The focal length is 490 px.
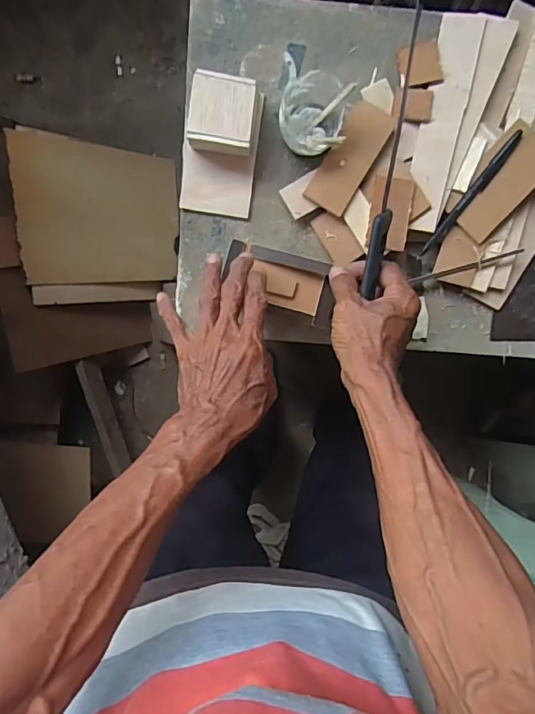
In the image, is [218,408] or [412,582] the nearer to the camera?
[412,582]

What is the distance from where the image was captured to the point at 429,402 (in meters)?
1.186

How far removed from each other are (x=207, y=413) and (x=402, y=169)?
32.3 cm

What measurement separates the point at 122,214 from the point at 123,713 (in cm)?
84.1

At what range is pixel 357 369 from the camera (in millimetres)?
400

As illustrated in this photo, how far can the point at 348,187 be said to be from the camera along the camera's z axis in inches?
19.58

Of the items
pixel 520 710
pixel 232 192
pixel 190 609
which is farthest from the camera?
pixel 232 192

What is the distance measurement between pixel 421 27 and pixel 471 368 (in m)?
0.802

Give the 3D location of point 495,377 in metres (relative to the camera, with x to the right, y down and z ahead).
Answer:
(0.527, 0.046, 1.132)

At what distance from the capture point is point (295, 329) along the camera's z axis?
0.539 metres

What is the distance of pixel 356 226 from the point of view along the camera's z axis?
504 millimetres

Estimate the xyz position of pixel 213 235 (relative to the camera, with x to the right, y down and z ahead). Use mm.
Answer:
(-58, -131, 528)

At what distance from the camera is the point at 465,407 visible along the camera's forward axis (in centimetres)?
115.4

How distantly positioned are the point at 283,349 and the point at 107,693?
82.3cm

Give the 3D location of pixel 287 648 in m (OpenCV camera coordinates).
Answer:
(0.014, 0.204, 0.343)

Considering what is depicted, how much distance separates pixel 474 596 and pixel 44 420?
0.937m

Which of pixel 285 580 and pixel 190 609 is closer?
pixel 190 609

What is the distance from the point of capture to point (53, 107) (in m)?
1.021

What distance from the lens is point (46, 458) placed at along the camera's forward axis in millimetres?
971

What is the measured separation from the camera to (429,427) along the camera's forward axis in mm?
1183

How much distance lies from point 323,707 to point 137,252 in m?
0.874

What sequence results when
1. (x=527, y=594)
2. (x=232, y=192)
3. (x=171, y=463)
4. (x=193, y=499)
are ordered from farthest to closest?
1. (x=193, y=499)
2. (x=232, y=192)
3. (x=171, y=463)
4. (x=527, y=594)

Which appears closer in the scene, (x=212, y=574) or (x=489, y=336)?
(x=212, y=574)
